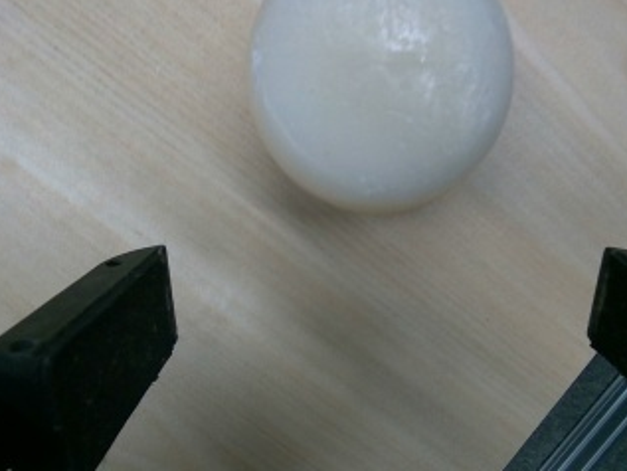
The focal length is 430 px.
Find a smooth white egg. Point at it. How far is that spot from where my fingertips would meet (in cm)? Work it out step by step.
Where the fingertips would meet: pixel (377, 258), depth ≈ 11.2 cm
Smooth white egg: pixel (382, 70), depth ≈ 9.2 cm
Ahead = object depth − fingertip depth = 9.2 − 11.2 = -2.0 cm
Right of the fingertips ≈ 0.0 cm
Down from the fingertips ≈ -4.1 cm
Distance = √(ahead² + right² + down²) = √((-2.0)² + 0.0² + (-4.1)²) = 4.6 cm
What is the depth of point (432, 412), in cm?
14.5
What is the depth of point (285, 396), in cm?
14.0
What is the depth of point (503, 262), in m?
0.142
